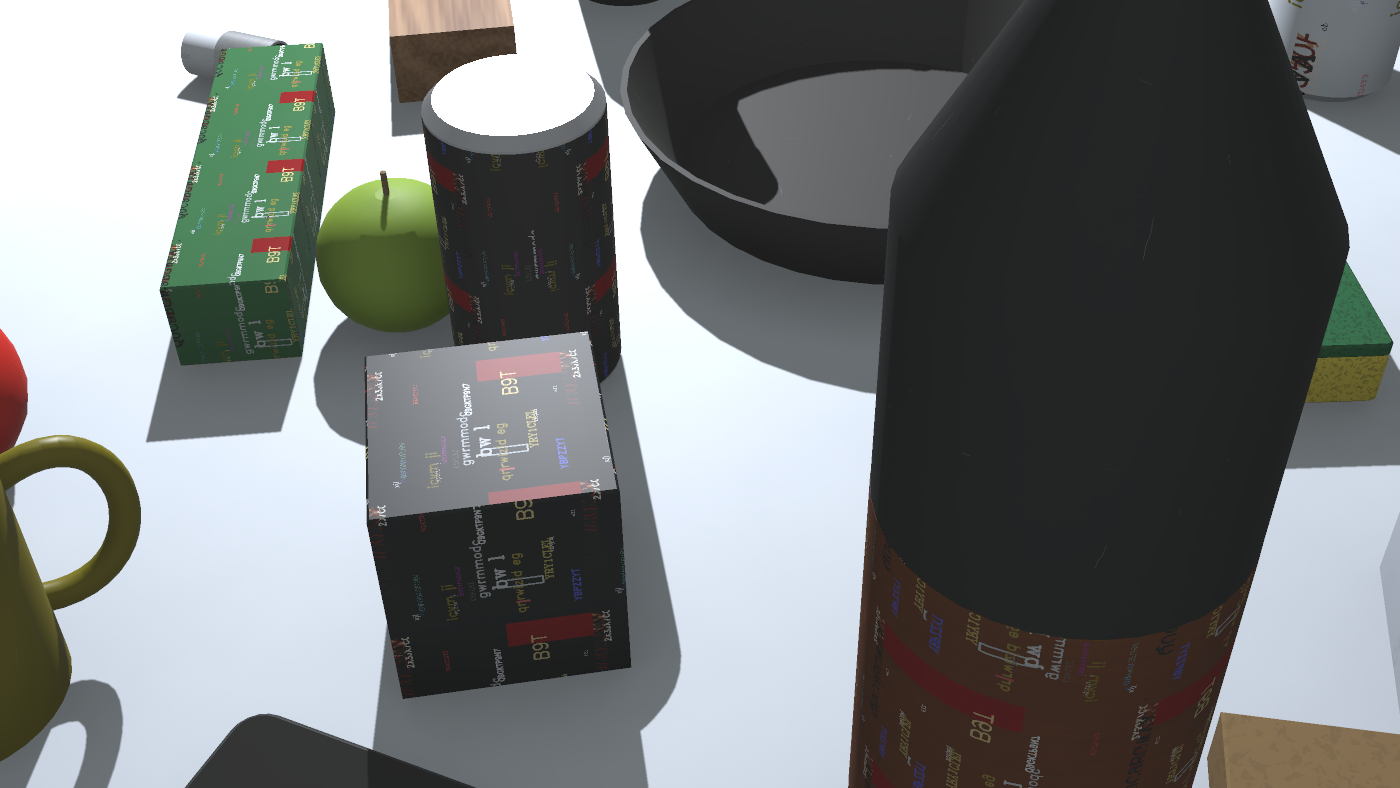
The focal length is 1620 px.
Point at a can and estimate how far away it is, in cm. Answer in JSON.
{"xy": [524, 202], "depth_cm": 56.9}
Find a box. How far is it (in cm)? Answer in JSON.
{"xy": [495, 514], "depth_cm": 47.8}
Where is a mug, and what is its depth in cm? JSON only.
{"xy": [34, 601], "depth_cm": 50.4}
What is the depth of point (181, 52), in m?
0.824
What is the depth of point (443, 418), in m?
0.506
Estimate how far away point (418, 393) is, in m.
0.516
